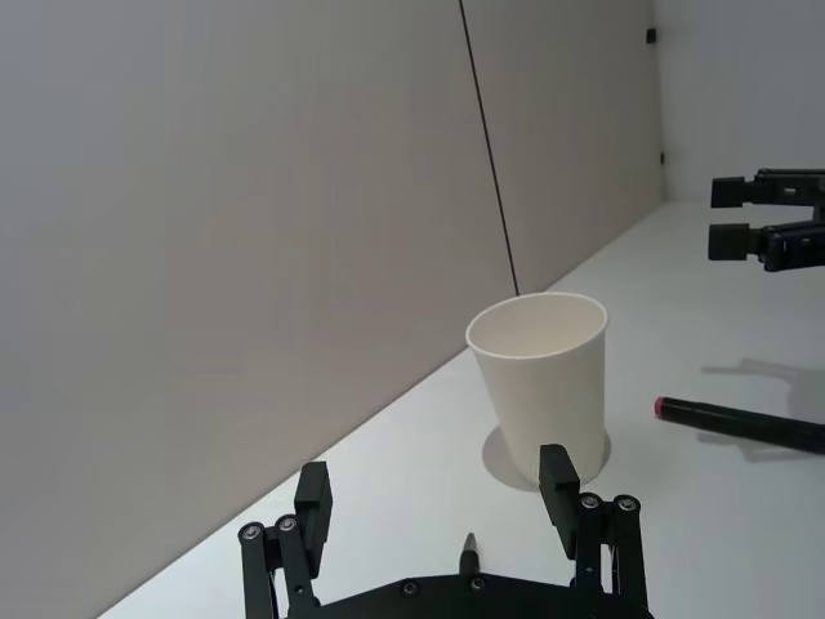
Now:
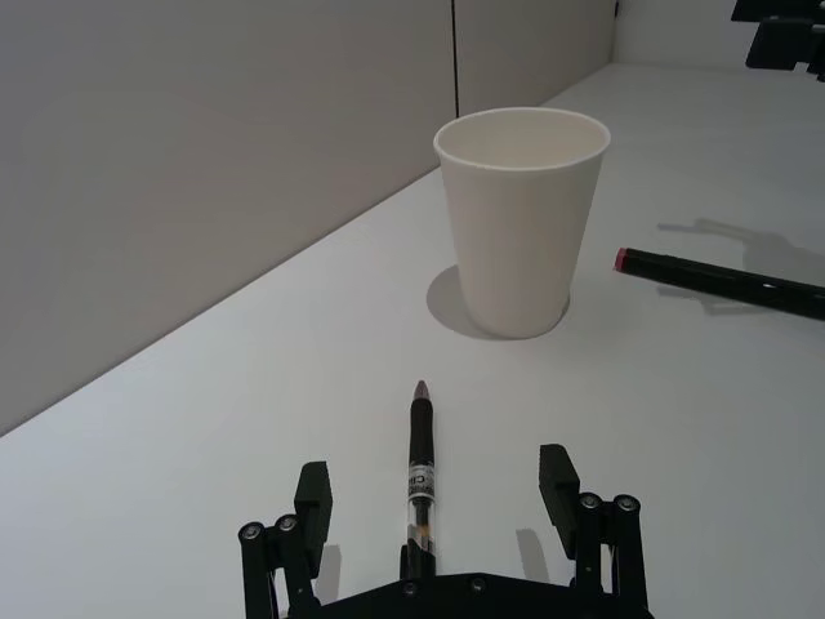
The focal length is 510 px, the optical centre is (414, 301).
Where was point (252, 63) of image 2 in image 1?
[332, 274]
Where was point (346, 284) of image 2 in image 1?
[413, 442]
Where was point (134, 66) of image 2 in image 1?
[249, 293]
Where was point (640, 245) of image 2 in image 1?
[677, 393]
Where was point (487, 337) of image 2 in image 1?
[532, 490]
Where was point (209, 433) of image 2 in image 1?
hidden
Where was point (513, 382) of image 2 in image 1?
[552, 534]
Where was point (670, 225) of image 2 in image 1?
[714, 367]
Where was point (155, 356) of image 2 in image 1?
[259, 513]
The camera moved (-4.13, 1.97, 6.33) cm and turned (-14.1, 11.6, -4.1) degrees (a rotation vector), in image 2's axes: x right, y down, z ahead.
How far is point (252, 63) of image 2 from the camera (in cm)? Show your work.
In image 1: (332, 274)
Lens distortion: small
Corrected for the turn = (332, 274) rotated by (14.1, -11.6, 4.1) degrees = (221, 128)
Parallax in y = 128 - 63 = 65 px
Pixels from centre = 128 - 301 = -173 px
Depth = (focal length * move down - pixels from centre * move ahead) / parallax = (510 * 1.97 - (-173) * 6.33) / 65 = (1004.7 - (-1095.09)) / 65 = 2099.79 / 65 = 32.3 cm
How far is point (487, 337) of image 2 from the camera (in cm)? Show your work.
In image 1: (532, 490)
Lens distortion: small
Corrected for the turn = (532, 490) rotated by (14.1, -11.6, 4.1) degrees = (414, 357)
Parallax in x = 414 - 487 = -73 px
Pixels from centre = 414 - 414 = 0 px
Depth = (focal length * move right - pixels from centre * move ahead) / parallax = (510 * (-4.13) - 0 * 6.33) / (-73) = (-2106.3 - 0) / (-73) = -2106.3 / (-73) = 28.9 cm
